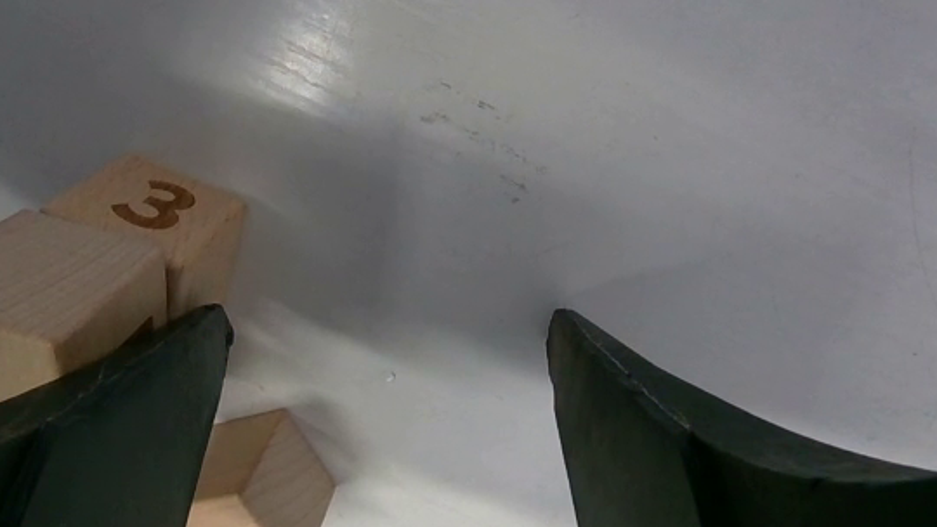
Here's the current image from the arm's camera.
Prompt: Which side edge, right or left, could the cube at (x=266, y=489) reach with the shorter sideways trip?
(a) left
(b) right
Response: (a) left

Prompt: To reach the wood block at (x=39, y=295) starting at the cube at (x=266, y=489), which would be the wrong way to move in the image, right or left?
(a) left
(b) right
Response: (b) right

Prompt: Which half, bottom or top, does the wood block at (x=39, y=295) occupy after the frame is given a three-quarter turn anticlockwise?
(a) bottom
(b) top
Response: (b) top

